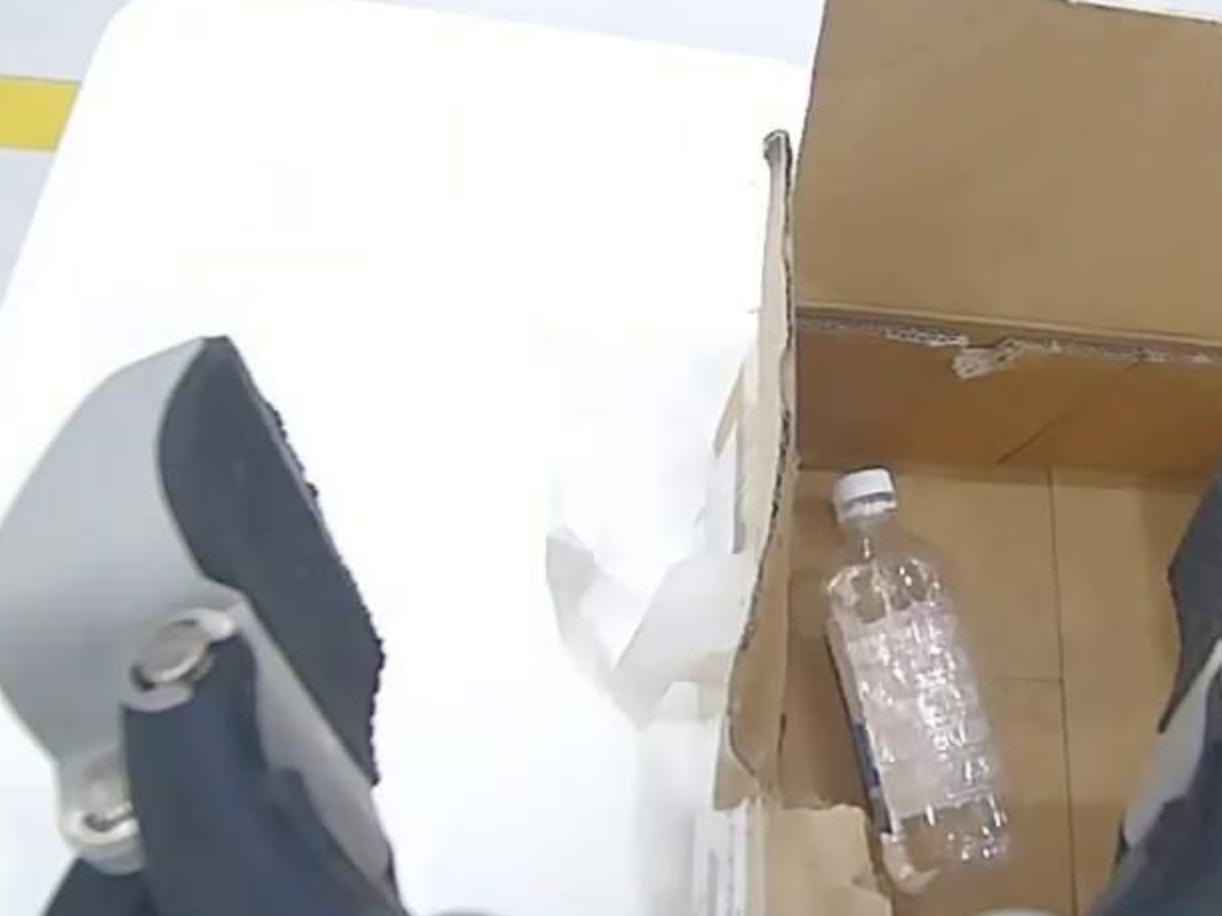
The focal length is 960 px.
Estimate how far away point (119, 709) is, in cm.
8.2
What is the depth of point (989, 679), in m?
0.47
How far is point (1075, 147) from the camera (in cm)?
32.9
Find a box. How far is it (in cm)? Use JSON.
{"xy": [1167, 245], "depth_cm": 35.3}
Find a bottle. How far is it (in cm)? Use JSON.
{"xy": [917, 685], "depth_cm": 41.8}
